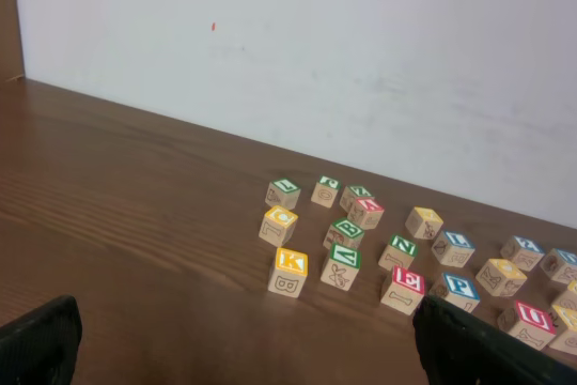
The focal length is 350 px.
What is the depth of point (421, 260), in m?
0.418
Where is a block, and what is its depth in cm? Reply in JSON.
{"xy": [403, 292], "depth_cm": 32.9}
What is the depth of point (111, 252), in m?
0.327
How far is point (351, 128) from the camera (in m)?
0.585
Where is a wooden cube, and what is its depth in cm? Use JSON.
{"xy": [500, 277], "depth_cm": 37.8}
